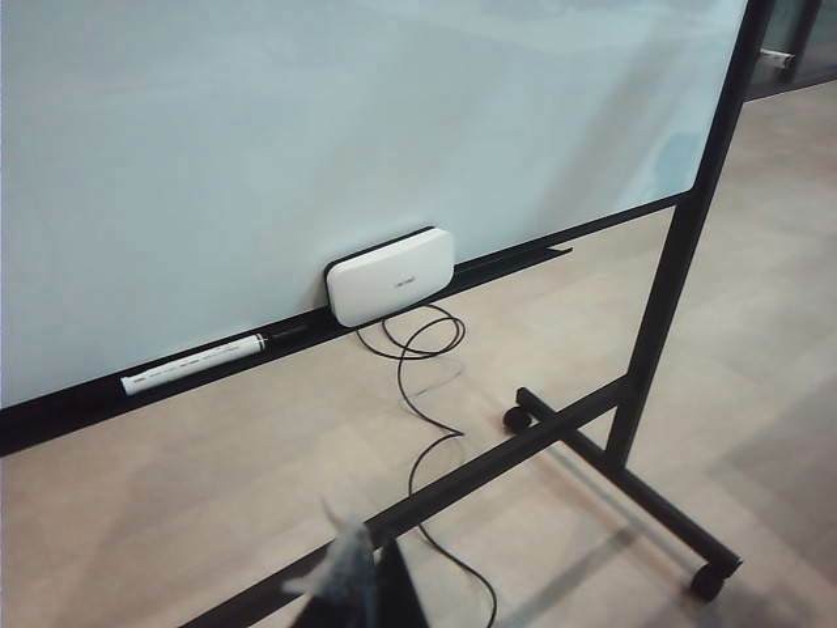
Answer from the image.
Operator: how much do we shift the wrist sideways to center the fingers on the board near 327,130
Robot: 7.3 cm to the left
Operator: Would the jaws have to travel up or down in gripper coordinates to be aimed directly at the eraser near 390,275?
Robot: down
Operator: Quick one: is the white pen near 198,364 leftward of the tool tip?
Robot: yep
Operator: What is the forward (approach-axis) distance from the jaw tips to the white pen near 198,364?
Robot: 32.7 cm
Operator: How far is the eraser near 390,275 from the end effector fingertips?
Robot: 44.0 cm
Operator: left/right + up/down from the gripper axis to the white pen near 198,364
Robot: 17.7 cm to the left / 18.3 cm down
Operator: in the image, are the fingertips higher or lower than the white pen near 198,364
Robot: lower
